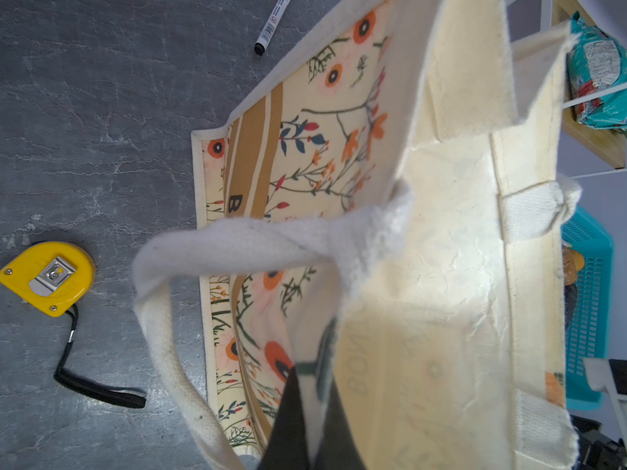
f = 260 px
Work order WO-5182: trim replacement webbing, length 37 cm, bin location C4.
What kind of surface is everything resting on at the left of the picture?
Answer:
A dark grey, slightly scuffed surface
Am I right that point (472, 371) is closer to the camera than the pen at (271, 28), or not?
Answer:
yep
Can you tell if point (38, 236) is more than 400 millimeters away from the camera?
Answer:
nope
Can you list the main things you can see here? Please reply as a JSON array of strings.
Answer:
["floral tote bag", "tape measure", "marker", "blue basket", "teal packet"]
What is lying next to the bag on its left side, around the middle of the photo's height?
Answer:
A yellow tape measure with a black wrist strap is lying to the left of the bag.
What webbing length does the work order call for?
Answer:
37 cm
